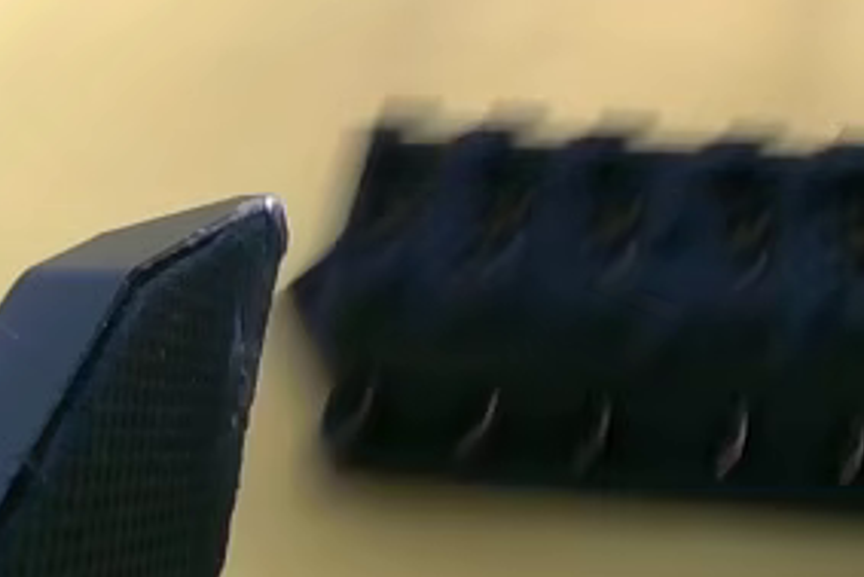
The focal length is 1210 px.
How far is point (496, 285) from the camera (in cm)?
15.4
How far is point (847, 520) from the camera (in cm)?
15.7
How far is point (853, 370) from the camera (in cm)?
14.5
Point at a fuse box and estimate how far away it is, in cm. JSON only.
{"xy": [688, 309], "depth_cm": 15.0}
